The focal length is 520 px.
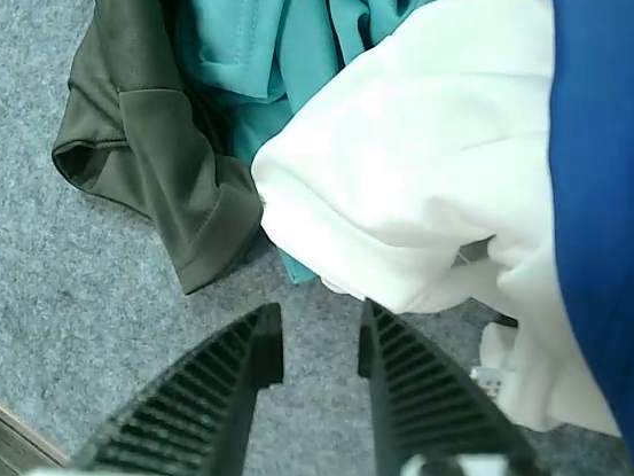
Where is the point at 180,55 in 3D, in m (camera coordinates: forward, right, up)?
(0.213, -0.056, 0.075)

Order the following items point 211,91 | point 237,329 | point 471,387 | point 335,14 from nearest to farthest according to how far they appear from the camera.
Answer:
point 471,387, point 237,329, point 335,14, point 211,91

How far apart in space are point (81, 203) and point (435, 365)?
0.749ft

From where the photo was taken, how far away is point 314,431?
0.731 ft

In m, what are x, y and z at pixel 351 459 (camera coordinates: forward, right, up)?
(0.218, 0.014, -0.092)

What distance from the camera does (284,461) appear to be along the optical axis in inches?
8.90

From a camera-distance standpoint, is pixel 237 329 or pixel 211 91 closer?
pixel 237 329

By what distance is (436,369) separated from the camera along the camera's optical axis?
0.103 meters

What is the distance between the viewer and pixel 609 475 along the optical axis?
0.187 metres

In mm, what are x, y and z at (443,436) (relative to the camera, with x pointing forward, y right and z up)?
(87, 21, -33)

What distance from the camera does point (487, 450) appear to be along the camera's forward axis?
84 millimetres

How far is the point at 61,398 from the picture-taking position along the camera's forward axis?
26.8 cm

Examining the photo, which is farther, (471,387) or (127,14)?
(127,14)

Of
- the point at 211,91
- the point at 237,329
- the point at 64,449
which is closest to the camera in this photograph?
the point at 237,329

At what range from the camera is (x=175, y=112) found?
0.659 feet

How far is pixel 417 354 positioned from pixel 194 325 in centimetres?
16.1

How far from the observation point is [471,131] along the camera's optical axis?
0.470 feet

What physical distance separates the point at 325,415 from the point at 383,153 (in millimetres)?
122

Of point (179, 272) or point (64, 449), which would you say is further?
point (64, 449)

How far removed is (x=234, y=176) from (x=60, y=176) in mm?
121

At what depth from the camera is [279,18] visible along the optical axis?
0.619 ft

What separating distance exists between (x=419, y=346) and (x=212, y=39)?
0.489 ft

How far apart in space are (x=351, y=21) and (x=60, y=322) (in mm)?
210
